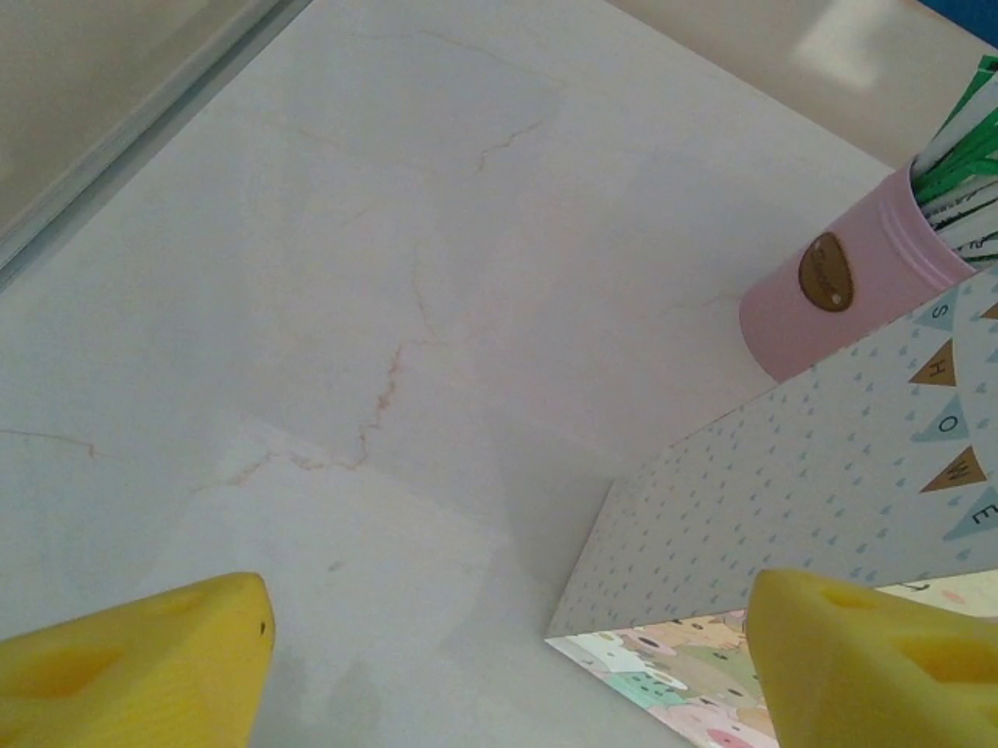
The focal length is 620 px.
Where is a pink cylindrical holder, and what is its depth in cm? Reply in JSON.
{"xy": [878, 264], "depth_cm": 37.2}
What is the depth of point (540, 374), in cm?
40.4
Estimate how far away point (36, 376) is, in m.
0.309
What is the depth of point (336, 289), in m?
0.383
